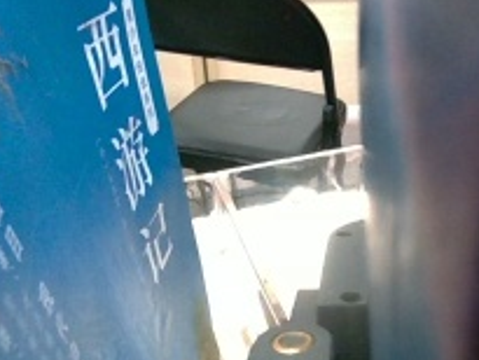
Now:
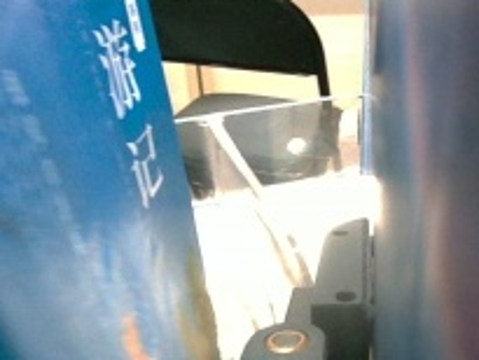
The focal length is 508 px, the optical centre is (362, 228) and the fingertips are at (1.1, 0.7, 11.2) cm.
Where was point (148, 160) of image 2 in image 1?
[159, 236]
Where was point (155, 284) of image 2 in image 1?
[163, 349]
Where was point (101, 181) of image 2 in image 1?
[115, 280]
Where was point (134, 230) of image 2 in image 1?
[145, 310]
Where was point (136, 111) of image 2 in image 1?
[148, 195]
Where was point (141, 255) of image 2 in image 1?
[151, 329]
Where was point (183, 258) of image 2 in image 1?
[191, 314]
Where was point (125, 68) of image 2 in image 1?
[138, 159]
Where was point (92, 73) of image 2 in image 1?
[109, 183]
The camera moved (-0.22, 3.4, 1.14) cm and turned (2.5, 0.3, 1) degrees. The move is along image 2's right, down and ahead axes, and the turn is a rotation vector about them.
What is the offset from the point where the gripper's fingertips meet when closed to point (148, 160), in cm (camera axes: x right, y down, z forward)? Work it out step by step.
Match in image 1: (159, 236)
Lens distortion: small
Corrected for the turn = (159, 236) rotated by (-2.5, -0.3, -1) degrees = (156, 262)
Disparity in y = 262 - 160 = 102 px
Pixels from centre = 262 - 228 = 34 px
Depth = (focal length * move down - pixels from centre * move ahead) / disparity = (508 * 3.4 - 34 * 1.14) / 102 = (1727.2 - 38.76) / 102 = 1688.44 / 102 = 16.6 cm
Right of the camera = (x - centre x) * depth / focal length = (148 - 362) * 16.6 / 508 = -7.0 cm
Down from the camera = (y - centre y) * depth / focal length = (160 - 228) * 16.6 / 508 = -2.2 cm
From the fingertips = (right, down, depth) - fingertips = (-7.0, -2.2, 16.6) - (1.1, 0.7, 11.2) = (-8.1, -2.9, 5.4) cm
Would closing now pinch that exact spot? no
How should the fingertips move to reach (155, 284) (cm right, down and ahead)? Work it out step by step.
Match in image 1: (163, 349)
Lens distortion: small
Corrected for the turn = (163, 349) rotated by (-2.5, -0.3, -1) degrees = (160, 377)
Disparity in y = 377 - 284 = 93 px
Pixels from centre = 377 - 228 = 149 px
Depth = (focal length * move down - pixels from centre * move ahead) / disparity = (508 * 3.4 - 149 * 1.14) / 93 = (1727.2 - 169.86) / 93 = 1557.34 / 93 = 16.7 cm
Right of the camera = (x - centre x) * depth / focal length = (155 - 362) * 16.7 / 508 = -6.8 cm
Down from the camera = (y - centre y) * depth / focal length = (284 - 228) * 16.7 / 508 = 1.8 cm
From the fingertips = (right, down, depth) - fingertips = (-6.8, 1.8, 16.7) - (1.1, 0.7, 11.2) = (-7.9, 1.1, 5.5) cm
Would closing now pinch that exact spot? no
